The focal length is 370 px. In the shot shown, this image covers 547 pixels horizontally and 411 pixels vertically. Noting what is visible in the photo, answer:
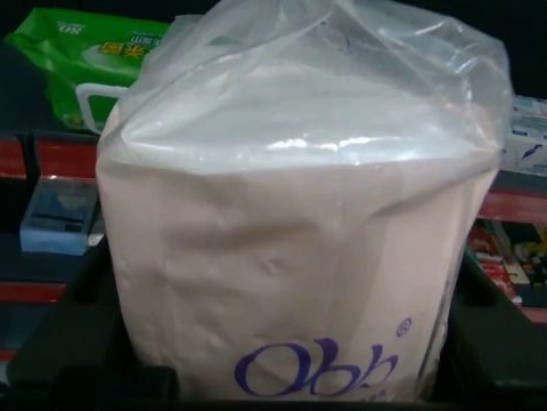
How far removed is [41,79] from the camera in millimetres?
365

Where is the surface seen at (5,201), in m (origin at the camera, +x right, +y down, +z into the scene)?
(-0.534, -0.008, 0.692)

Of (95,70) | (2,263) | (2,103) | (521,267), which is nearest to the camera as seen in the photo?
(95,70)

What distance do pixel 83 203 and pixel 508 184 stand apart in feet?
2.261

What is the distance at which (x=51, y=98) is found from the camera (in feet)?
0.990

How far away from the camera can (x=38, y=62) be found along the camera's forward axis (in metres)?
0.261

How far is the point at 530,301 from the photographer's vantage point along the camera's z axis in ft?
2.955

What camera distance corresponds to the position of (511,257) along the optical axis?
3.106ft

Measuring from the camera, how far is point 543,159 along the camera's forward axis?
0.454 metres

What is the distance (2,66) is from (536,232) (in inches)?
45.93

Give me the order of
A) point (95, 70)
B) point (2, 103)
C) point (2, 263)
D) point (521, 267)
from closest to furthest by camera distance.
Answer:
point (95, 70) → point (2, 103) → point (2, 263) → point (521, 267)

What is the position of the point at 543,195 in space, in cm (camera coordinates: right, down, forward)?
(31.5, -1.1, 46.7)

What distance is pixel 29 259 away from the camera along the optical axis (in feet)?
2.168

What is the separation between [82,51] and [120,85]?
36mm

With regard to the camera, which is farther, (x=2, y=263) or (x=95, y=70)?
(x=2, y=263)

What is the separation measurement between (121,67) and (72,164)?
130 millimetres

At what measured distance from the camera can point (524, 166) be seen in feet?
1.516

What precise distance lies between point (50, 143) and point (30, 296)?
47.1cm

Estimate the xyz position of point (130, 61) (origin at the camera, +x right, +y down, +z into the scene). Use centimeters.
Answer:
(-10.6, -10.7, 26.7)

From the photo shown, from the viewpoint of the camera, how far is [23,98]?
0.348 metres

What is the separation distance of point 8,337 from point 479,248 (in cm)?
114.5

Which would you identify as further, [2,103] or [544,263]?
[544,263]

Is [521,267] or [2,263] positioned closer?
[2,263]
